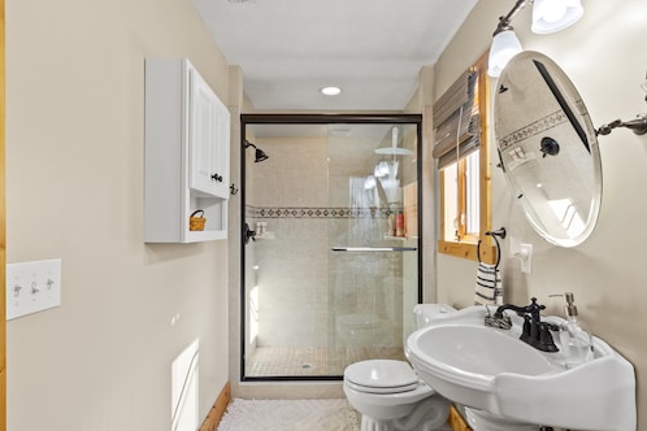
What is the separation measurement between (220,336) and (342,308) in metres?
1.06

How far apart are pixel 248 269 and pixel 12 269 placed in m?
2.33

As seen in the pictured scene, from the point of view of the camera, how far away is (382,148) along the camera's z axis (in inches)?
129

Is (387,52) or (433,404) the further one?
(387,52)

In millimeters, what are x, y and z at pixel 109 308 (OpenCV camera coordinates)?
(-703, 307, 1311)

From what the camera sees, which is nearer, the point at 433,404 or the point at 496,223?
the point at 496,223

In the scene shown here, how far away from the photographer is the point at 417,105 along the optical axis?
326cm

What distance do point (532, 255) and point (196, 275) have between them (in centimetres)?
169

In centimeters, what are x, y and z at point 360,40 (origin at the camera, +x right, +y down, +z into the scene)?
(24, -111, 257)

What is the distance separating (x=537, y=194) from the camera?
4.92ft

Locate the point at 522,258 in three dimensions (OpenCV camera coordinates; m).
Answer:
(0.83, 0.18, 1.64)

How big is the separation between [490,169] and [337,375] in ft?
6.47

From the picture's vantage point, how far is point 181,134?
1.63m

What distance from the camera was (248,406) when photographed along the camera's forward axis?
278cm

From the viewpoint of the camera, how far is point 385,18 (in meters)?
2.31

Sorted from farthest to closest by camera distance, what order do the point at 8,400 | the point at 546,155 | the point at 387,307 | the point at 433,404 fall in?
the point at 387,307 → the point at 433,404 → the point at 546,155 → the point at 8,400

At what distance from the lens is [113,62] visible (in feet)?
4.44

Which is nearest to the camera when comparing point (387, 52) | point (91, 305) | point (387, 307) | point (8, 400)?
point (8, 400)

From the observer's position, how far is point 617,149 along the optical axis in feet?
3.76

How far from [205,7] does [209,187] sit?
1048 mm

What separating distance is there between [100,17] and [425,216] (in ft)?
7.62

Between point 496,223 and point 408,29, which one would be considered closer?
point 496,223

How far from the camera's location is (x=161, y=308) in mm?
1731
